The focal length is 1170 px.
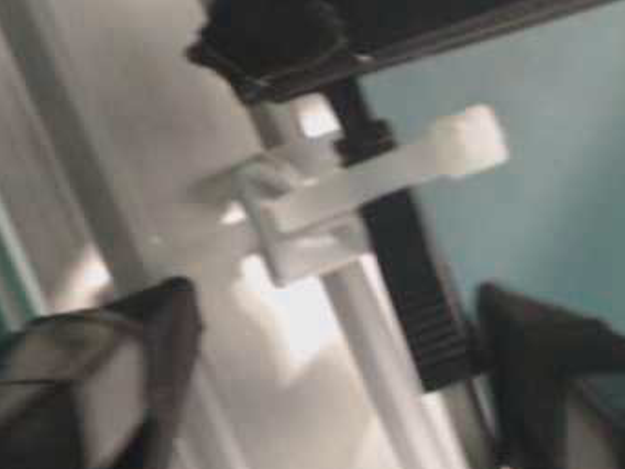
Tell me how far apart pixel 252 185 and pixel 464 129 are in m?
0.037

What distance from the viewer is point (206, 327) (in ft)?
0.530

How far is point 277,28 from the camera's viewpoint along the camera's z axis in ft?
0.448

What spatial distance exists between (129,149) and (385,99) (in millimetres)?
64

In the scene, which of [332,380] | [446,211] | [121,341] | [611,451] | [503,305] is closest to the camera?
[611,451]

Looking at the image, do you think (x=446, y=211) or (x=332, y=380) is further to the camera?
(x=446, y=211)

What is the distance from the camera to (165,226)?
6.30 inches

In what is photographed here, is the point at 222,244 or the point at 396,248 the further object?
the point at 222,244

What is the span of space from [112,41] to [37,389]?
0.065m

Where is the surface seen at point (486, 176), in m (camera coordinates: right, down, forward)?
(0.032, -0.011, 0.217)

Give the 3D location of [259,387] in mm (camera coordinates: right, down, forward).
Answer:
(-7, 21, 164)

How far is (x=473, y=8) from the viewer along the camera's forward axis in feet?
0.390

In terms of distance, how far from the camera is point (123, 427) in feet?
0.399

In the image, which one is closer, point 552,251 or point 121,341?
point 121,341

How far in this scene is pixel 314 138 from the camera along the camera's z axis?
0.525 ft

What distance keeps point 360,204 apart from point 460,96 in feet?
0.271

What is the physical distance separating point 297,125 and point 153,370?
4.9 cm

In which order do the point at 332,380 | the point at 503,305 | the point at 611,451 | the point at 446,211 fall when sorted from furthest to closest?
the point at 446,211 → the point at 332,380 → the point at 503,305 → the point at 611,451

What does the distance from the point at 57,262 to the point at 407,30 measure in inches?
2.28

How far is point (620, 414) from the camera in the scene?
0.106m

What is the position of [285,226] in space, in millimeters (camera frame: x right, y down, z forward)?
(-4, -1, 151)

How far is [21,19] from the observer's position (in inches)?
6.12

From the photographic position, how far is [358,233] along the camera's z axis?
0.535ft
